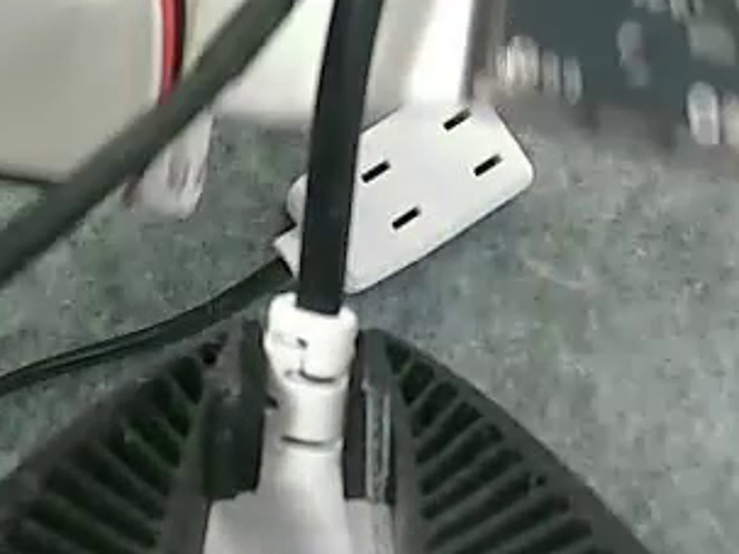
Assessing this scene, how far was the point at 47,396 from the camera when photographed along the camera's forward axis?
237mm

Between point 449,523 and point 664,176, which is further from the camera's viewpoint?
point 664,176

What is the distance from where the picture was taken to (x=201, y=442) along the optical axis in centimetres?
11.2

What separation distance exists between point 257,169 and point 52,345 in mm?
60

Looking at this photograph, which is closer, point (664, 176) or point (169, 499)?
point (169, 499)

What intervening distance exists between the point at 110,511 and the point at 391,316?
16.1cm

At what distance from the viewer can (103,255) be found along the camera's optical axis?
0.243 meters

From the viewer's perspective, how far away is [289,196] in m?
0.255

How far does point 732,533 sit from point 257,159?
14.1 centimetres

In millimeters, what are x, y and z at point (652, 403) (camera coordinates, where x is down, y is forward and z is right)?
(30, 267, 67)

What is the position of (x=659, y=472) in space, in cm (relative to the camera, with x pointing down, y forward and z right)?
(4.5, 26.6, 6.8)

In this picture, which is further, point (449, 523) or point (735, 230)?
point (735, 230)

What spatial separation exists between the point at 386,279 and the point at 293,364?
129 millimetres

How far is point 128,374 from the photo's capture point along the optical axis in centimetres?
24.1

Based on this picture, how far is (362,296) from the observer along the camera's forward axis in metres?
0.256

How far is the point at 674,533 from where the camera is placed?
0.265 m

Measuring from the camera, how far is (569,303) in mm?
267
